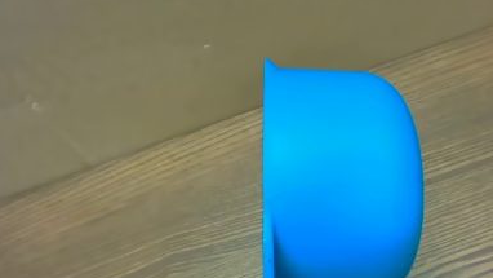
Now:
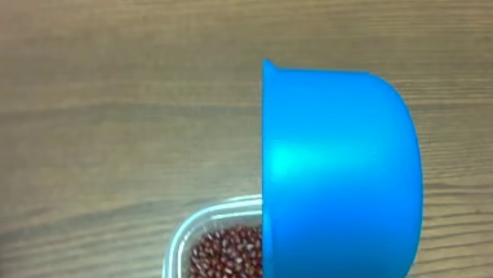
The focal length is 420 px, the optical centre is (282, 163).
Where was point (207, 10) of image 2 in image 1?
[233, 147]
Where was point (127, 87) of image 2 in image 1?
[181, 237]
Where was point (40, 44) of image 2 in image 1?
[103, 221]
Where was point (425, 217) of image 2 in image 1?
out of view
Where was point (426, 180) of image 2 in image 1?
[486, 243]
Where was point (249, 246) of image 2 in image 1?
out of view
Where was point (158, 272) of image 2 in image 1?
out of view
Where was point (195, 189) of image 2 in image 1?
out of view
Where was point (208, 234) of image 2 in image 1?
out of view
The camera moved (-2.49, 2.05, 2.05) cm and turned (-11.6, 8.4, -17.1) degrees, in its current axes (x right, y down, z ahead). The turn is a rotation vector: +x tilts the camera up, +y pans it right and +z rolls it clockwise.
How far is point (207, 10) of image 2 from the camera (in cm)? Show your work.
Match in image 1: (233, 147)
Lens distortion: small
With the camera's turn undone = (233, 147) rotated by (11.6, -8.4, 17.1) degrees = (188, 35)
Disparity in y = 35 − 10 = 25 px
Pixels from centre = 35 − 163 = -128 px
Depth = (focal length × move down − pixels from centre × move ahead) / disparity = (420 × 2.05 − (-128) × 2.05) / 25 = (861 − (-262.4)) / 25 = 1123.4 / 25 = 44.9 cm
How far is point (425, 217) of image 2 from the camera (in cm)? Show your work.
Match in image 1: out of view, so can't triangulate
Estimated depth ≈ 38.4 cm
